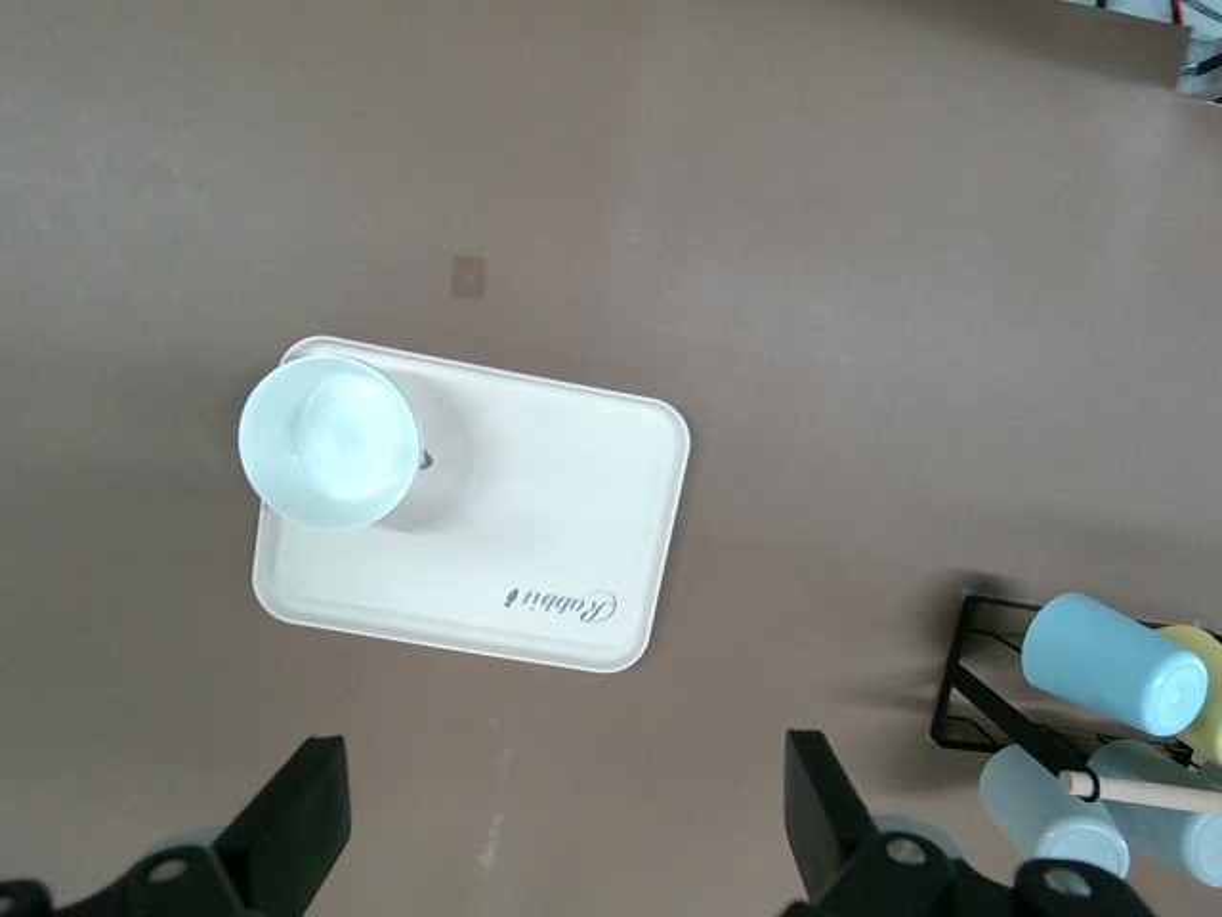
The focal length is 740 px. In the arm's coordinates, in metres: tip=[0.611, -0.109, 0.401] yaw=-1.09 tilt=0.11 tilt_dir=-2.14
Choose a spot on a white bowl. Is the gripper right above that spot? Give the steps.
White bowl: at (329, 434)
Spot straight below the gripper: (575, 453)
Gap right in the image ≈ -0.177 m
Gap up in the image ≈ 0.021 m
Image right, in the arm's axes = (cos(yaw), sin(yaw)) = (cos(-1.09), sin(-1.09)) = (0.462, -0.887)
Image up, in the arm's axes = (-sin(yaw), cos(yaw)) = (0.887, 0.462)
Move = gap right * image right + gap up * image up = -0.177 * (0.462, -0.887) + 0.021 * (0.887, 0.462) = (-0.063, 0.167) m
Goal = tip + move = (0.611, -0.109) + (-0.063, 0.167) = (0.548, 0.058) m
Distance to move = sqrt((-0.063)^2 + 0.167^2) = 0.178 m
Lined up (within 0.02 m)? 0.178 >= 0.02, so no
